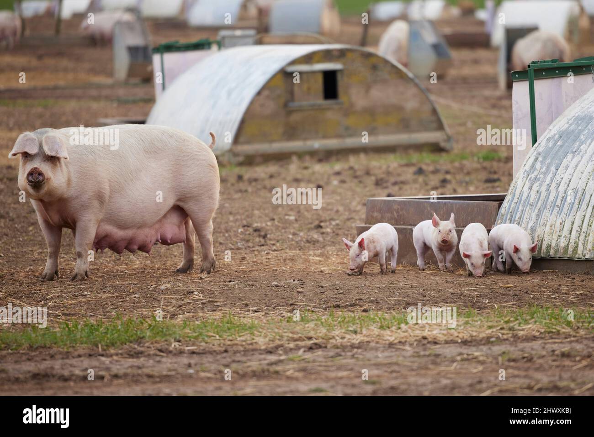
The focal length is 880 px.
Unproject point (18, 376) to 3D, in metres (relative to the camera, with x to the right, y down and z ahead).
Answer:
(-1.55, 0.88, 4.89)

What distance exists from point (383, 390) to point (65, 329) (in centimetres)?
236

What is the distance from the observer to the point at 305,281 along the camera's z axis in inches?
283

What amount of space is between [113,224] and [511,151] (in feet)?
32.1

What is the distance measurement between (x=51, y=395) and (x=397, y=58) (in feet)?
90.7

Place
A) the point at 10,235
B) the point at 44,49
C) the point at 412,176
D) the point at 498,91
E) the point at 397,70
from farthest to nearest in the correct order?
the point at 44,49, the point at 498,91, the point at 397,70, the point at 412,176, the point at 10,235

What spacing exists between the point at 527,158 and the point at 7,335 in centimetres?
468

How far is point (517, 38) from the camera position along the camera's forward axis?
26.9 meters

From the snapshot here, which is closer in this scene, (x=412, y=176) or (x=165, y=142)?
(x=165, y=142)

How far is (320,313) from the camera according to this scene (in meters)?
6.12

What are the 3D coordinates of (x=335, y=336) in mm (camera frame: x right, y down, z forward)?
(244, 748, 5551)

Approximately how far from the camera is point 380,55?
15.7 m

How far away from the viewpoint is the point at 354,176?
13453mm

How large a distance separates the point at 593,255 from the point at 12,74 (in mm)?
25620

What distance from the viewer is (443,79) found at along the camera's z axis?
29.3 m

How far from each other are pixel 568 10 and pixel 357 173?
22347 millimetres

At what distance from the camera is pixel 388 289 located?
22.3 ft

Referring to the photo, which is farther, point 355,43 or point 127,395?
point 355,43

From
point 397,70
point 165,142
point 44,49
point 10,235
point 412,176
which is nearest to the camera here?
point 165,142

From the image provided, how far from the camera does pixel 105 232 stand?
24.5ft

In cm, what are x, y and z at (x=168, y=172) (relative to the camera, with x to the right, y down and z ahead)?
(-111, -40, 760)

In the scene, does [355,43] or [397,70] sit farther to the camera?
[355,43]

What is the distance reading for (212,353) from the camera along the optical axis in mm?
5305
